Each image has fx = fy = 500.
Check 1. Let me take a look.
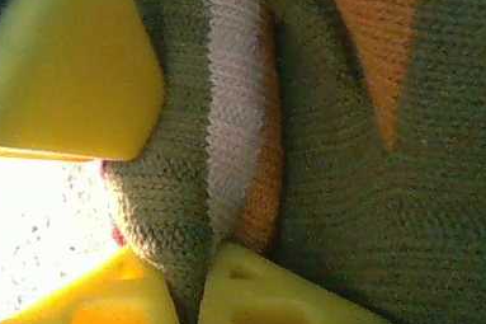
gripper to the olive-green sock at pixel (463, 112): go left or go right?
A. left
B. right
B. right

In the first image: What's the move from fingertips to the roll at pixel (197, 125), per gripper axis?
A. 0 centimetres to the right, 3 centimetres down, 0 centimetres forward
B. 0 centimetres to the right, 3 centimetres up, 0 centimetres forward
B. 0 centimetres to the right, 3 centimetres up, 0 centimetres forward

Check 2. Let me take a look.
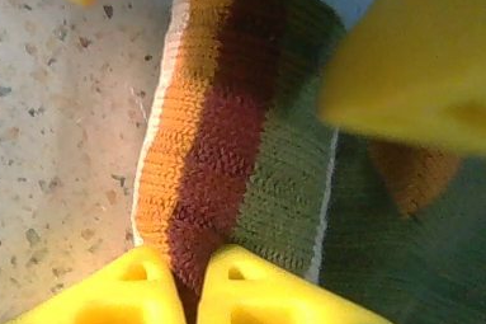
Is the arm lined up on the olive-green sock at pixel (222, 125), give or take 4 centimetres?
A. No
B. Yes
B. Yes

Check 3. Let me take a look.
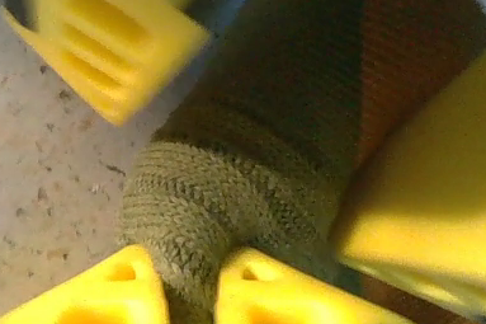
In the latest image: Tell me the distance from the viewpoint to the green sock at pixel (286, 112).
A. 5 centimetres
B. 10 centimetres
B. 10 centimetres

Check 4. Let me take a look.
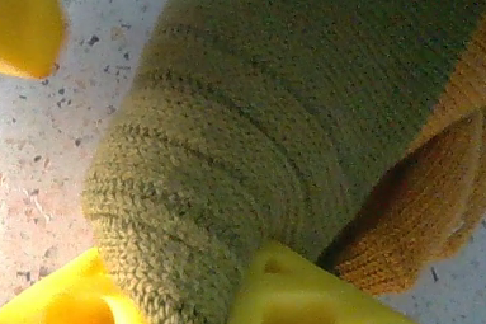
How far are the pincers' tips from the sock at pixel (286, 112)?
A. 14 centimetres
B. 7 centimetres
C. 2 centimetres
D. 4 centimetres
D. 4 centimetres

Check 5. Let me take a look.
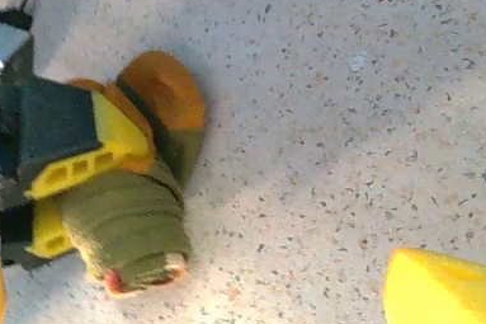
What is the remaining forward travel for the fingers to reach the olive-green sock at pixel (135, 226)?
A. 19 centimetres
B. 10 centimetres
B. 10 centimetres

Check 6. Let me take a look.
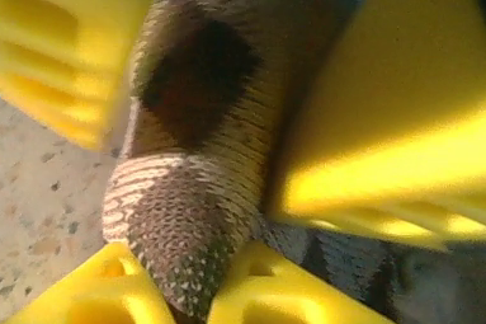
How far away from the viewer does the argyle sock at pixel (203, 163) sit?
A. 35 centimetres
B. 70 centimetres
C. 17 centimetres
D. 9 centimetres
D. 9 centimetres

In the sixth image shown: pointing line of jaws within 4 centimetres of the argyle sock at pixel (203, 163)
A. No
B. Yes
B. Yes

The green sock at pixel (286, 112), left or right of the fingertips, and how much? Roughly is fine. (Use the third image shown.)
2 centimetres to the right

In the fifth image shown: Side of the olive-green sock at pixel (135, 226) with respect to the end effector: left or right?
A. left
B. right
A. left

